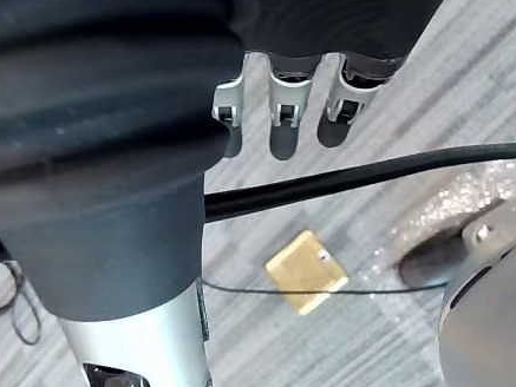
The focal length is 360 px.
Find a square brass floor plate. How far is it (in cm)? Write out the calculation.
Location: (306, 273)
Opposite edges: (285, 248), (325, 298)
Size in the image = sqrt((325 - 285)^2 + (298 - 248)^2) = 64 px
Actual size: about 12.0 cm
Distance = focal length * actual size / size in the image = 360 * 12.0 / 64 = 67.5 cm
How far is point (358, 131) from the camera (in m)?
0.617
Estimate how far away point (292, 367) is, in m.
0.678
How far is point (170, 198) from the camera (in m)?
0.057
